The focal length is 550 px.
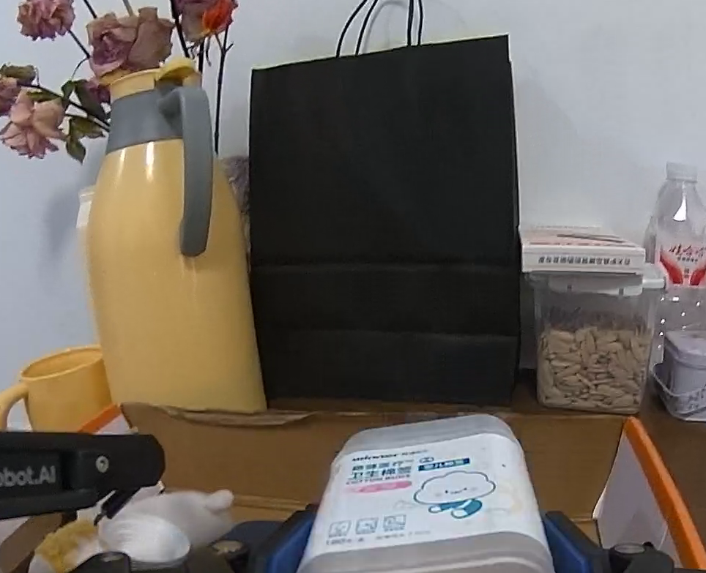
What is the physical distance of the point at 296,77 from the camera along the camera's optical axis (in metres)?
0.500

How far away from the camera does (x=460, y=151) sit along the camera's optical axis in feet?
1.463

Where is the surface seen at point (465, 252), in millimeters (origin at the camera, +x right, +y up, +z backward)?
(95, 30, -460)

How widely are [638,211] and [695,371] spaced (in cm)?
19.2

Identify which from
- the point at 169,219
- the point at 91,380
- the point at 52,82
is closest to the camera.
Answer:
the point at 169,219

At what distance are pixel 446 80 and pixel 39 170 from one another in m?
0.662

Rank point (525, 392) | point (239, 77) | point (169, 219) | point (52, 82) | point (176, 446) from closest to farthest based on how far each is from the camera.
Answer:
point (176, 446)
point (169, 219)
point (525, 392)
point (239, 77)
point (52, 82)

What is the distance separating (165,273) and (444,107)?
0.859 feet

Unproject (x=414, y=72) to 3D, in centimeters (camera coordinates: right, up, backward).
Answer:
(4.8, 19.1, -45.3)

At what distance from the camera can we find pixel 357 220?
496 mm

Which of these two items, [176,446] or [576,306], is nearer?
[176,446]

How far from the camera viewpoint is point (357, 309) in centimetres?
50.4

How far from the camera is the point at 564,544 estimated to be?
9.6 centimetres

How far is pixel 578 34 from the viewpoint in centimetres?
49.3

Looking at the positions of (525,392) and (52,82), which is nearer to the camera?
(525,392)

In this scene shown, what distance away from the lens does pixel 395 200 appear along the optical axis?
478 millimetres

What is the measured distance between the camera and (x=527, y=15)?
0.506 m

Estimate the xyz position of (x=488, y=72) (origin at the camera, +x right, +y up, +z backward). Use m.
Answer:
(0.105, 0.183, -0.421)

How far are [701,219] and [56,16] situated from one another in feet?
2.330

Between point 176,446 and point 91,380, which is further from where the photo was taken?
point 91,380

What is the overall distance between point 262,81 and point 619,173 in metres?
0.369

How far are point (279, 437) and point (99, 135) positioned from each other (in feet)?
1.331

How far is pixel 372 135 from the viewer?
0.478 m
